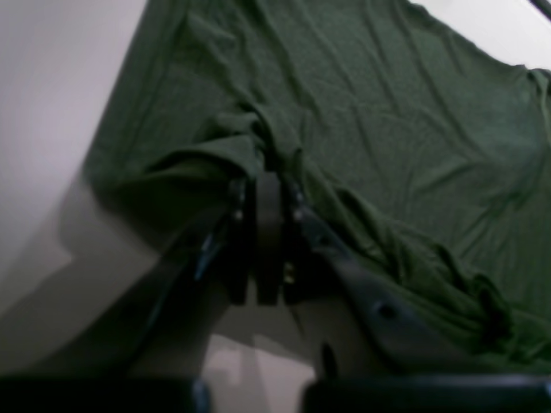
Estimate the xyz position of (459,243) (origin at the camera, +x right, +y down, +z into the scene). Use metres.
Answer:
(0.212, 0.043, 0.370)

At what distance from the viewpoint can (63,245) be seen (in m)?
0.195

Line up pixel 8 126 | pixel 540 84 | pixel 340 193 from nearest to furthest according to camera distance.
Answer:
pixel 8 126
pixel 340 193
pixel 540 84

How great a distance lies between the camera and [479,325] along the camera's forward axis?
340mm

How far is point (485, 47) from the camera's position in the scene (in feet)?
1.459

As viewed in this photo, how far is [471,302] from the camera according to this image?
0.340m

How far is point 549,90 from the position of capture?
50.4 cm

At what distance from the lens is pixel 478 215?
0.394 meters

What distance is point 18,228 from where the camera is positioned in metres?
0.187

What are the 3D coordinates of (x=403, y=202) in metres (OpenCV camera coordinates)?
(0.135, -0.004, 0.339)

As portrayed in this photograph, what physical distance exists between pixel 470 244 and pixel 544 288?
14.8 centimetres

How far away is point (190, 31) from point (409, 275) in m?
0.299

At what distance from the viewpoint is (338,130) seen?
0.313 metres

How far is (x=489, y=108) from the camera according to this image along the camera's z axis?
43.3 cm

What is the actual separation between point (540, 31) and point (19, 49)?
2.349 feet

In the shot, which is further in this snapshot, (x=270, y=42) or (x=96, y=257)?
(x=270, y=42)

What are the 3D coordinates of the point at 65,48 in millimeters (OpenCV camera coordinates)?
(-149, -112, 213)

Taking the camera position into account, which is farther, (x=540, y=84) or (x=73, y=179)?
(x=540, y=84)

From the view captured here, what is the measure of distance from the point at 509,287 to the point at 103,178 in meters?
0.466

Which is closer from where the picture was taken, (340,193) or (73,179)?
(73,179)

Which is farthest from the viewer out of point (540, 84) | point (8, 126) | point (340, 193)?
point (540, 84)

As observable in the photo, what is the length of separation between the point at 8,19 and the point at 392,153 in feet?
1.137
